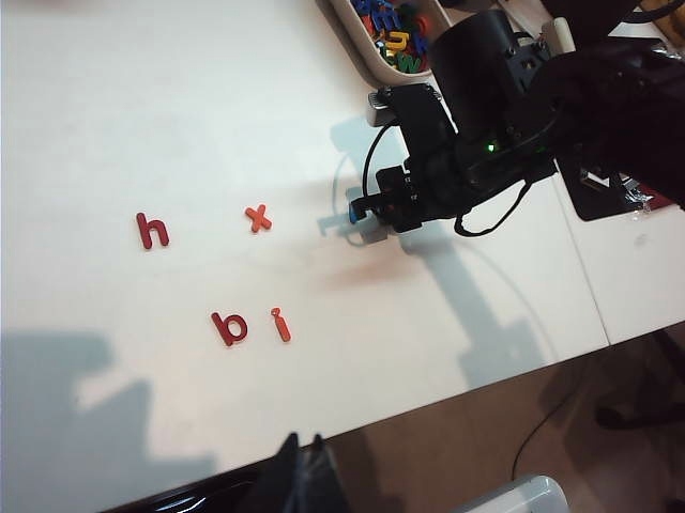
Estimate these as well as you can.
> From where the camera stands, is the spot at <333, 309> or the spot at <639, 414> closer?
the spot at <333, 309>
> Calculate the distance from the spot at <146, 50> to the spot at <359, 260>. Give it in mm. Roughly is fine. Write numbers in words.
two hundred eighty-eight millimetres
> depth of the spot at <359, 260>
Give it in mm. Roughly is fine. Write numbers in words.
four hundred ninety-seven millimetres
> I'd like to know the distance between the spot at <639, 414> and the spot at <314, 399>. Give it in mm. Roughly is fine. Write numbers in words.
one thousand six hundred seven millimetres
